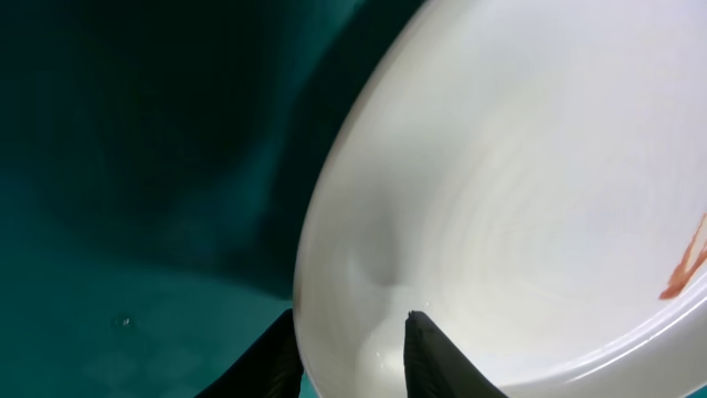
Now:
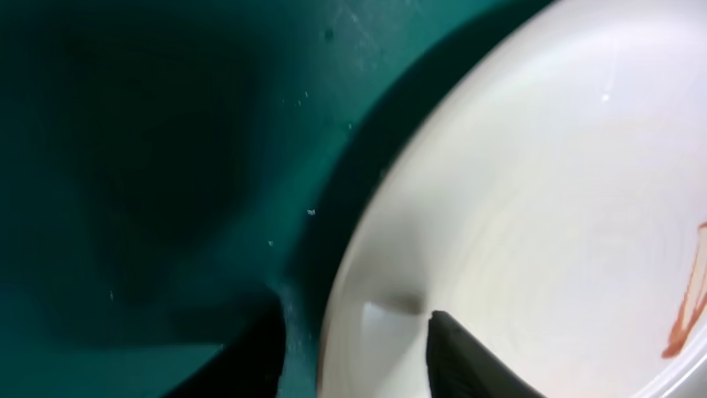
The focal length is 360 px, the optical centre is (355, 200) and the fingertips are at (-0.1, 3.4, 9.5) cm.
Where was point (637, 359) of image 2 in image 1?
[635, 300]
